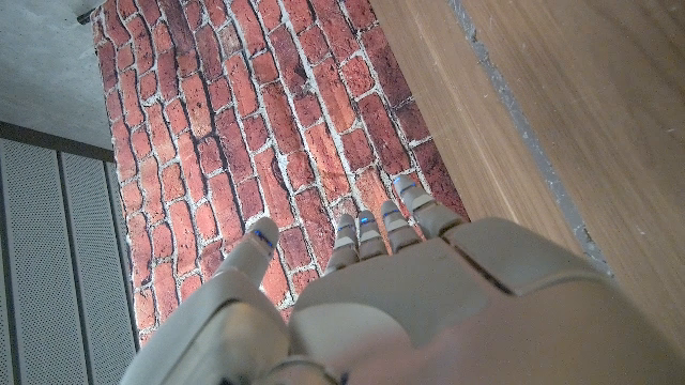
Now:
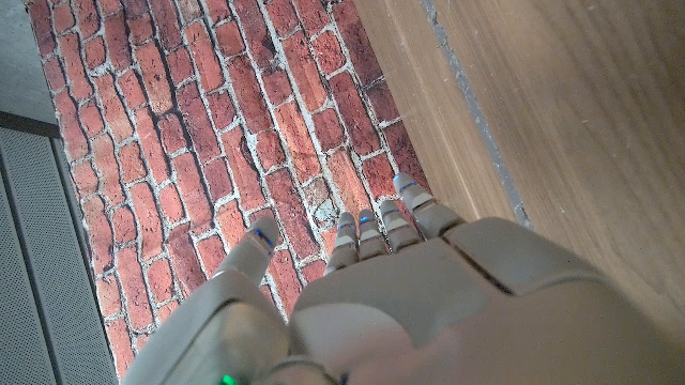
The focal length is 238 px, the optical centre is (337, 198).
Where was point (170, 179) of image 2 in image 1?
[206, 198]
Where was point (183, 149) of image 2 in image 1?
[219, 169]
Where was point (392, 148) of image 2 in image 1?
[423, 167]
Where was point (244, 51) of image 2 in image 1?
[278, 79]
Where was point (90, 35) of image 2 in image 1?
[145, 71]
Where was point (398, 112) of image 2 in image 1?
[429, 131]
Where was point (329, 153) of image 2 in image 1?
[357, 172]
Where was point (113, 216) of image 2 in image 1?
[153, 232]
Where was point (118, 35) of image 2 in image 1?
[168, 70]
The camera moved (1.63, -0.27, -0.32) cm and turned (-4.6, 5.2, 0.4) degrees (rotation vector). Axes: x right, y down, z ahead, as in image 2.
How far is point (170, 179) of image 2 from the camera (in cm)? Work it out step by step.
Match in image 1: (206, 198)
Lens distortion: small
Without the rotation = (206, 198) rotated by (4.6, -5.2, -0.4) degrees = (176, 179)
Parallax in x = 176 − 170 = 6 px, too small to triangulate
Estimated depth ≈ 57.6 cm
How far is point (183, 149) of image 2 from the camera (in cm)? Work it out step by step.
Match in image 1: (219, 169)
Lens distortion: small
Without the rotation = (219, 169) rotated by (4.6, -5.2, -0.4) degrees = (189, 148)
Parallax in x = 189 − 183 = 6 px, too small to triangulate
Estimated depth ≈ 57.4 cm
